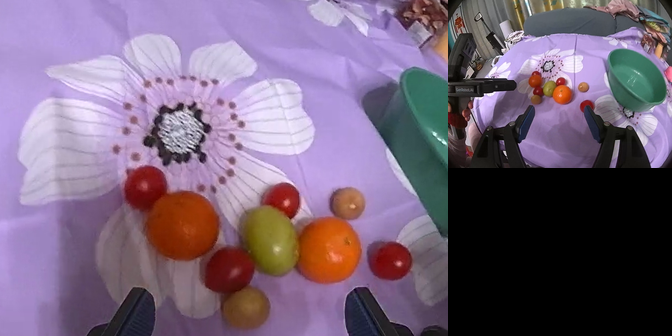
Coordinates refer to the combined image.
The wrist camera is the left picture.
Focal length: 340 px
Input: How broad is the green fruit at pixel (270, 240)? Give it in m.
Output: 0.033 meters
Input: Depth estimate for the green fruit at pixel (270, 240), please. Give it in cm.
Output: 20.1 centimeters
